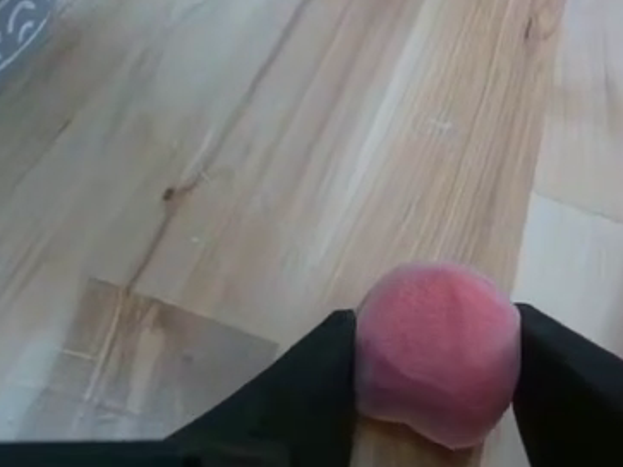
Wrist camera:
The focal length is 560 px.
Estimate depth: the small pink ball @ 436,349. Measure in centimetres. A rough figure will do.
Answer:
The depth is 9cm.
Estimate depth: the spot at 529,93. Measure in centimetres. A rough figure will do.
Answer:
The depth is 15cm.
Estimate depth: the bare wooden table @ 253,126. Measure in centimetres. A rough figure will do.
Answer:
The depth is 14cm.
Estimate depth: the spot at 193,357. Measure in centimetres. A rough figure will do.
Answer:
The depth is 11cm.
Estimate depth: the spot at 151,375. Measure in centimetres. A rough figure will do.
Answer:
The depth is 11cm.
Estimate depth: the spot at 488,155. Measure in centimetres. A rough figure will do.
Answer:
The depth is 14cm.
